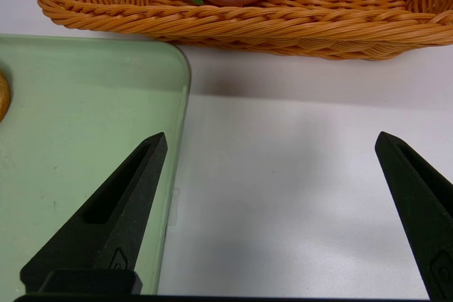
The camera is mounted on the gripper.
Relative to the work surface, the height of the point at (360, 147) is 0 centimetres.
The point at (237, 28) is 9 centimetres above the work surface.
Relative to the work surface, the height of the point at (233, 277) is 0 centimetres.
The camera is 23 centimetres above the work surface.
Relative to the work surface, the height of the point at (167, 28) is 9 centimetres.
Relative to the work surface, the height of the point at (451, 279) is 14 centimetres.
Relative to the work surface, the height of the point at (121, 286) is 17 centimetres.
